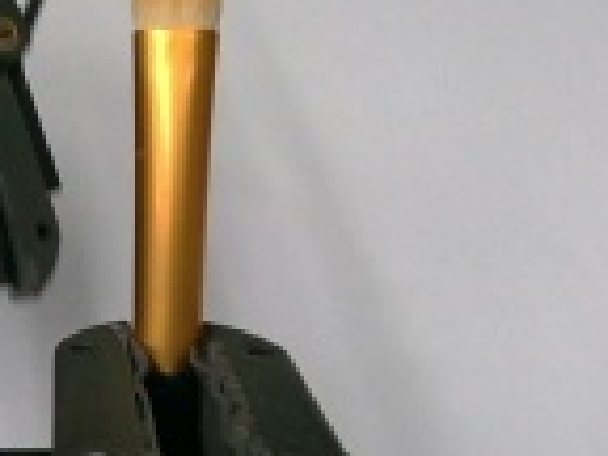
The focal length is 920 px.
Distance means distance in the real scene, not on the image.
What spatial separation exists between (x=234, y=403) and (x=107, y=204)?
0.256 meters

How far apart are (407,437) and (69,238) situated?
0.133 metres

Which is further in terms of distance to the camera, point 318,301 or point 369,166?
point 369,166

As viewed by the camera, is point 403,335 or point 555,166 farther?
point 555,166

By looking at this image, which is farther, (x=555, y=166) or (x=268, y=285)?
(x=555, y=166)

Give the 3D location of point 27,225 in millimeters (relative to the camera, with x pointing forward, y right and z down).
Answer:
(160, -49, -1)

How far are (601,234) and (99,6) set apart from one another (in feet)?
0.763

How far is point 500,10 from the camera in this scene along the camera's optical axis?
1.407 feet

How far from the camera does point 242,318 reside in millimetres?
298

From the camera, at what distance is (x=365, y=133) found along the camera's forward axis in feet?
1.208

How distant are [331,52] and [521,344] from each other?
16.1cm

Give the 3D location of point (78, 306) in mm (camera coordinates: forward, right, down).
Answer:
(297, -74, 25)

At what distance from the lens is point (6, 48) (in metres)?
0.163

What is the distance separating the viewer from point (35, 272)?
0.161 m

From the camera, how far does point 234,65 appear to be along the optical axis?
396 millimetres

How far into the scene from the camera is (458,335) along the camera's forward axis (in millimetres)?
298

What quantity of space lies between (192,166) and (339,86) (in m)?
0.300

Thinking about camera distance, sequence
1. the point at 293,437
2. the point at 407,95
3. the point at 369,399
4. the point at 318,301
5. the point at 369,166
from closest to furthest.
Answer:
the point at 293,437
the point at 369,399
the point at 318,301
the point at 369,166
the point at 407,95

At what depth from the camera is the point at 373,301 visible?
306 millimetres

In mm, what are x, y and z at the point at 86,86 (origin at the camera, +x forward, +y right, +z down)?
(382, -90, -60)

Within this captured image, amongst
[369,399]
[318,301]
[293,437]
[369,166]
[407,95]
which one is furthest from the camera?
[407,95]

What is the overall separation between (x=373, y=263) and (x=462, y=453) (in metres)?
0.075

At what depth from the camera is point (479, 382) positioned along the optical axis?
0.937 feet
